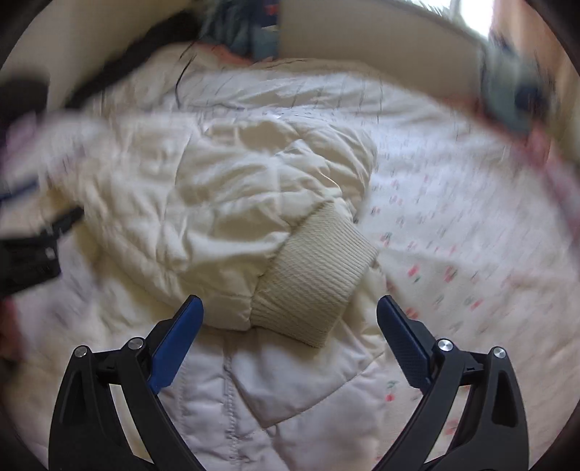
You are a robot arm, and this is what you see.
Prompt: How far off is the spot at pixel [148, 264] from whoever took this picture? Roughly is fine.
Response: 14 cm.

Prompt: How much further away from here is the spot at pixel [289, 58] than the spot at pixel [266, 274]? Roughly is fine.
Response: 59 cm.

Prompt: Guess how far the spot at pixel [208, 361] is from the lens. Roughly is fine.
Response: 12 cm.

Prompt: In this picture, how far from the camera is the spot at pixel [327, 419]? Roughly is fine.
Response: 10 cm.

